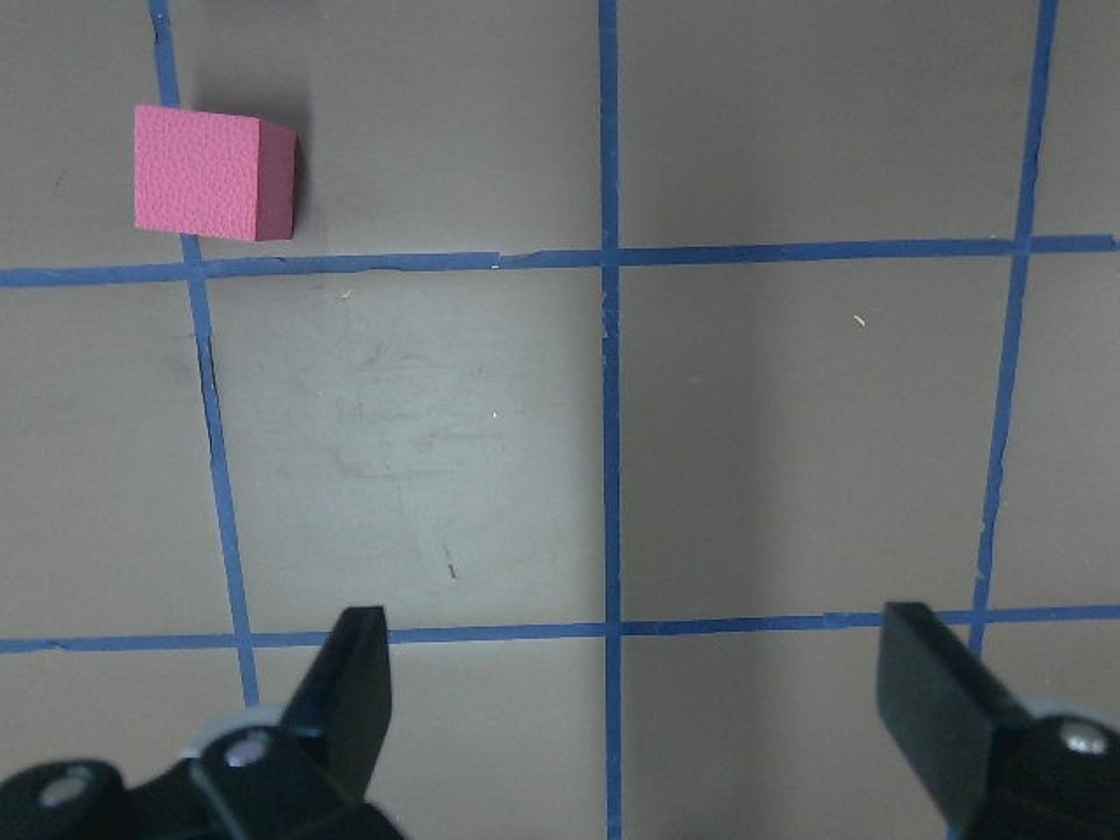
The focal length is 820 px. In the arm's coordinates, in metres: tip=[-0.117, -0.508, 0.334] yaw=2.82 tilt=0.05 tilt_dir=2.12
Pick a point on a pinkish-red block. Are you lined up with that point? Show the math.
Pinkish-red block: at (216, 174)
Spot straight below the gripper: (586, 349)
Error right in the picture: about -0.183 m
Error up in the picture: about 0.102 m
Picture right, in the arm's axes = (cos(yaw), sin(yaw)) = (cos(2.82), sin(2.82)) = (-0.949, 0.316)
Picture up, in the arm's axes = (-sin(yaw), cos(yaw)) = (-0.316, -0.949)
Move = error right * picture right + error up * picture up = -0.183 * (-0.949, 0.316) + 0.102 * (-0.316, -0.949) = (0.141, -0.155) m
New position = tip + move = (-0.117, -0.508) + (0.141, -0.155) = (0.024, -0.663) m
Distance to move = sqrt(0.141^2 + (-0.155)^2) = 0.210 m
Lined up (within 0.02 m)? 0.210 >= 0.02, so no
